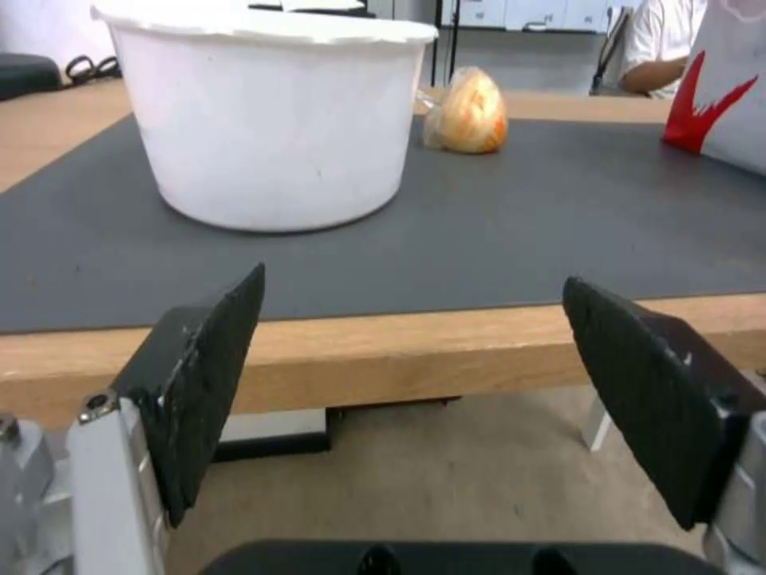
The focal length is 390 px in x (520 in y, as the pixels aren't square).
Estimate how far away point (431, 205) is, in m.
0.314
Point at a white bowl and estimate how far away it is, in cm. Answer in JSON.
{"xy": [275, 114], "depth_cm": 21.9}
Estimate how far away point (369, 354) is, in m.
0.191
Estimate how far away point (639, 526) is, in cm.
105.4
